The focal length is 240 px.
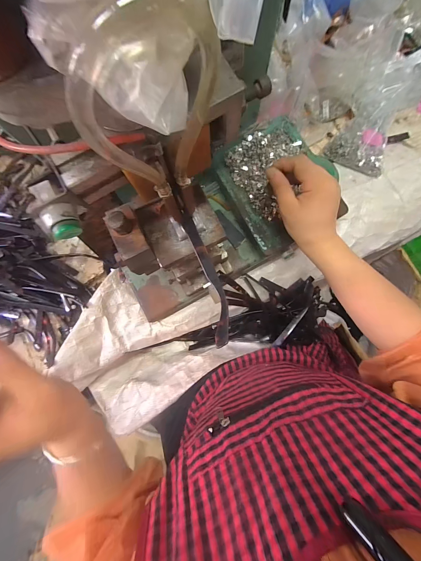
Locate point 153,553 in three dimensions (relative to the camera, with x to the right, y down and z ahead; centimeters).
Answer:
(-4.7, 22.7, 20.1)

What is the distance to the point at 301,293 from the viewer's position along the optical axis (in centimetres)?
48.0

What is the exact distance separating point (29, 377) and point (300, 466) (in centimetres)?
23.6

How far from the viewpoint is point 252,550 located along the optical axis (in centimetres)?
17.3

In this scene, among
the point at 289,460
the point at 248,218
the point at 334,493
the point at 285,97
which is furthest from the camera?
the point at 285,97

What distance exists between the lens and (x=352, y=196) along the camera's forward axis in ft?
1.574

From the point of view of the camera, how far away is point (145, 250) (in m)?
0.257

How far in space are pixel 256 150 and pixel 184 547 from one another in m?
0.492

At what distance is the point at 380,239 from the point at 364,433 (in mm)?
407

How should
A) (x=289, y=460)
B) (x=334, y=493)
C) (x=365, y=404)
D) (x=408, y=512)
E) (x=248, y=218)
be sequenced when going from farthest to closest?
(x=248, y=218) → (x=365, y=404) → (x=289, y=460) → (x=334, y=493) → (x=408, y=512)

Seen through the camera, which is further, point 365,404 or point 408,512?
point 365,404

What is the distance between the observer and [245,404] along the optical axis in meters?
0.298

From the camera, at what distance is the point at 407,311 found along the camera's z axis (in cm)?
32.7

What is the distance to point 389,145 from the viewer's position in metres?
0.534

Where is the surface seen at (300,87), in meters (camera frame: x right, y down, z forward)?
(0.164, -0.352, 0.441)

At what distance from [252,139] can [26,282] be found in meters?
0.471

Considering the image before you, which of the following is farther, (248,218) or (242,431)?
(248,218)

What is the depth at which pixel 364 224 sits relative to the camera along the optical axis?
0.476 meters

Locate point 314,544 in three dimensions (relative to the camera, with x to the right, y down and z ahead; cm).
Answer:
(6.7, 17.2, 15.7)

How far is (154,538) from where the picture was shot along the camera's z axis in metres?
0.212

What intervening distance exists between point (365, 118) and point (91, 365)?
73.1 centimetres

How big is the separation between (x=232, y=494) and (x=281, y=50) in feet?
2.050

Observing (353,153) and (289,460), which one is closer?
(289,460)
